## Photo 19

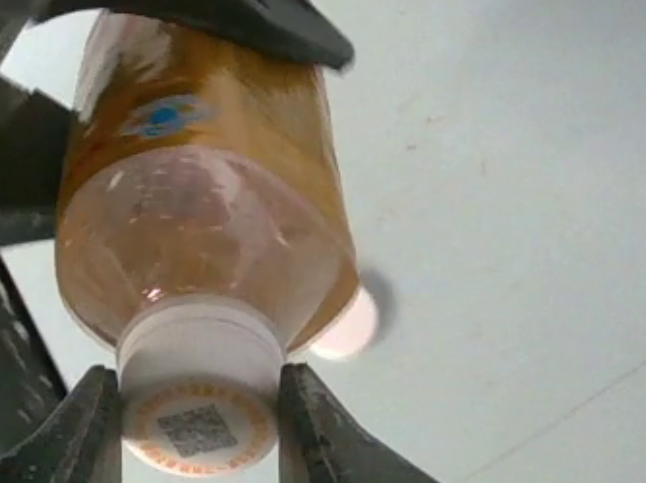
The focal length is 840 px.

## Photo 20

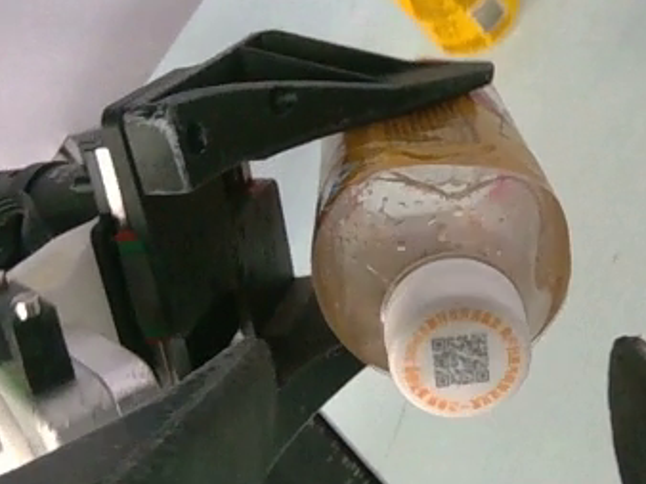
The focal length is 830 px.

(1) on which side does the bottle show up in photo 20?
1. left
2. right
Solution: 2
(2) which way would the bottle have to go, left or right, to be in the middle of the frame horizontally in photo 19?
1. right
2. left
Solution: 1
